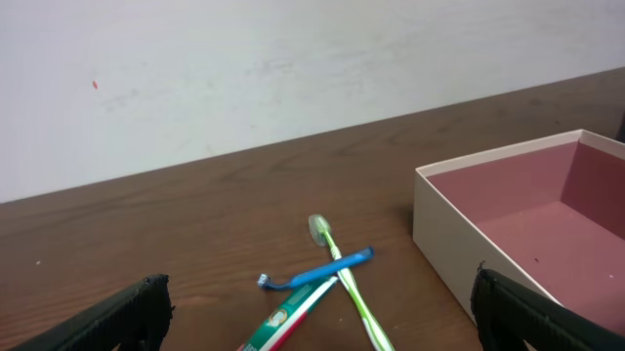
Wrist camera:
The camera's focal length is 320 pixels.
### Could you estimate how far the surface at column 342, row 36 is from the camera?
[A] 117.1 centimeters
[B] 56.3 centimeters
[B]

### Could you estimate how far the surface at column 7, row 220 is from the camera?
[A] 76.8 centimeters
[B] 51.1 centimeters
[B]

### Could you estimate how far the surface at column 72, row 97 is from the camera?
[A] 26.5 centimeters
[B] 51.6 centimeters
[B]

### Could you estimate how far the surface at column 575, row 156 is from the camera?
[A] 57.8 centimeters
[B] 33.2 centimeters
[B]

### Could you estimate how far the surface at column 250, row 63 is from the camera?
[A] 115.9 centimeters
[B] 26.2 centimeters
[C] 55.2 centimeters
[C]

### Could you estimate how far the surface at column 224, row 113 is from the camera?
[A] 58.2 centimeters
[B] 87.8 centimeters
[A]

